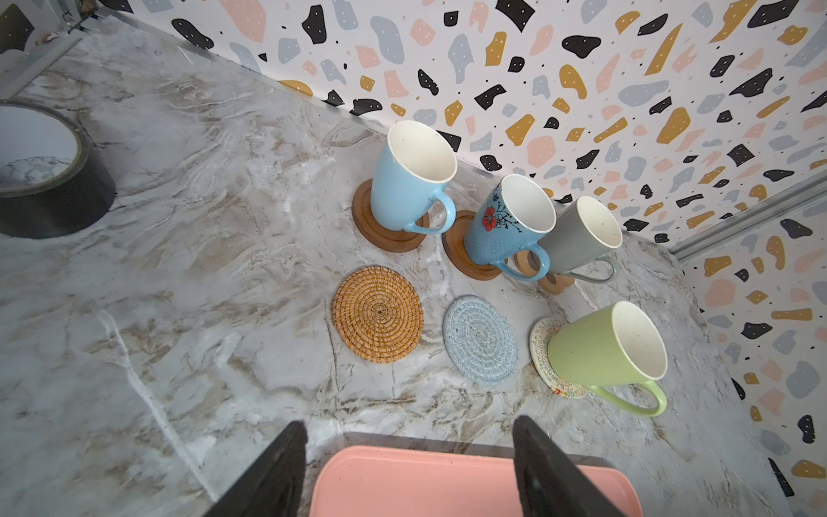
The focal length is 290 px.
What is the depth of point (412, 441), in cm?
29.0
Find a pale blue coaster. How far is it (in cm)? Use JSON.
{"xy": [480, 345], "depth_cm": 36.2}
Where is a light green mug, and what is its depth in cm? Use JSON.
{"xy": [607, 349], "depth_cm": 31.6}
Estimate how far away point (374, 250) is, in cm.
36.9
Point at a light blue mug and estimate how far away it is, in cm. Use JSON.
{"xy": [418, 160], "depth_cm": 35.2}
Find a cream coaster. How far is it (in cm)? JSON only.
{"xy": [547, 327], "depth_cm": 42.0}
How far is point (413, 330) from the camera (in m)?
0.338
